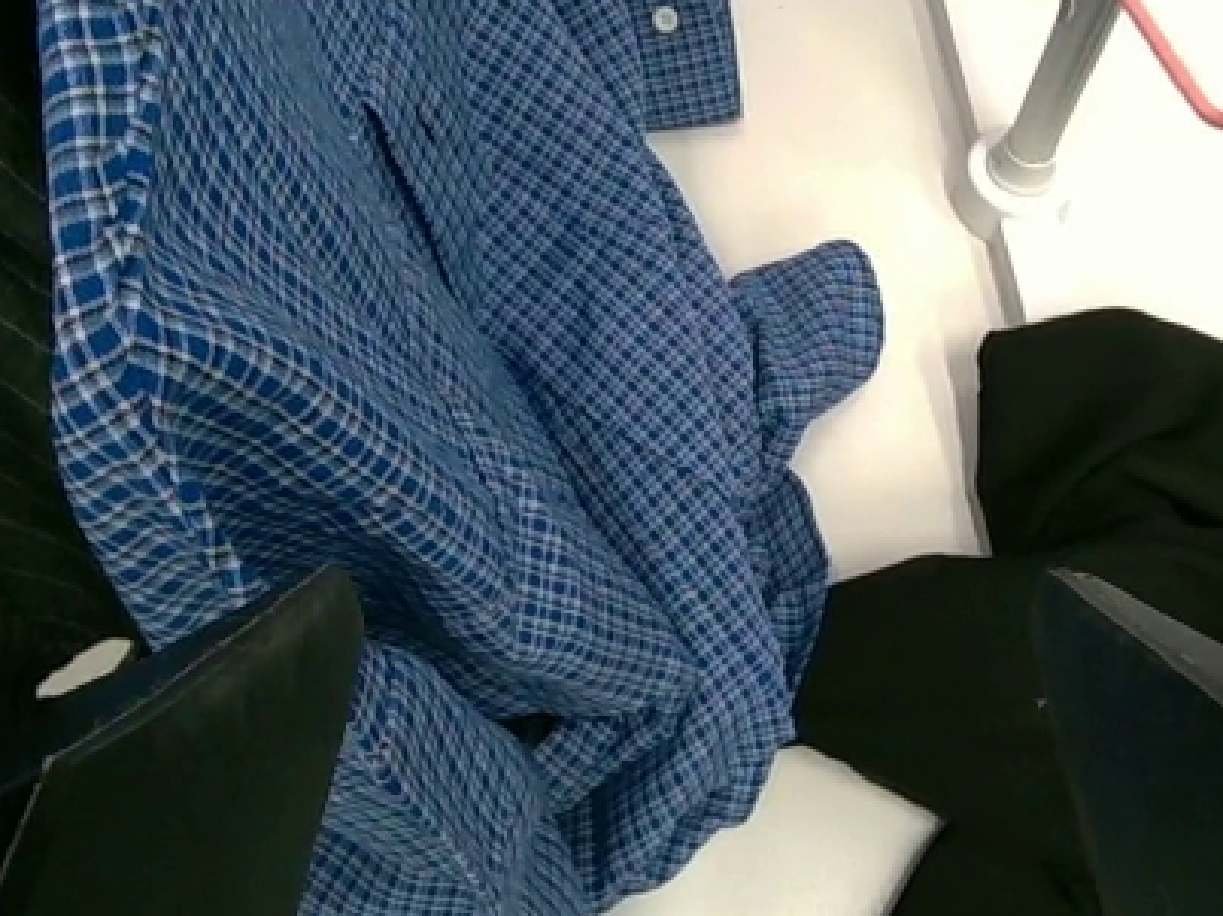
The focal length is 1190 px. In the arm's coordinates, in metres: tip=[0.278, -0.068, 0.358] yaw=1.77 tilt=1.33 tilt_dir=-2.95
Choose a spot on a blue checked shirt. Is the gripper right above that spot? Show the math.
Blue checked shirt: pixel (317, 4)
Going straight down, the gripper lands at: (660, 900)
Offset right in the picture ≈ -0.100 m
Offset up in the picture ≈ 0.196 m
Picture right, in the arm's axes = (cos(yaw), sin(yaw)) = (cos(1.77), sin(1.77)) = (-0.198, 0.980)
Picture up, in the arm's axes = (-sin(yaw), cos(yaw)) = (-0.980, -0.198)
Move = offset right · picture right + offset up · picture up = -0.100 · (-0.198, 0.980) + 0.196 · (-0.980, -0.198) = (-0.172, -0.137) m
Target = tip + move = (0.278, -0.068) + (-0.172, -0.137) = (0.106, -0.205) m
Length of the move = √((-0.172)² + (-0.137)²) = 0.220 m
Lined up (within 0.02 m)? 0.220 ≥ 0.02, so no
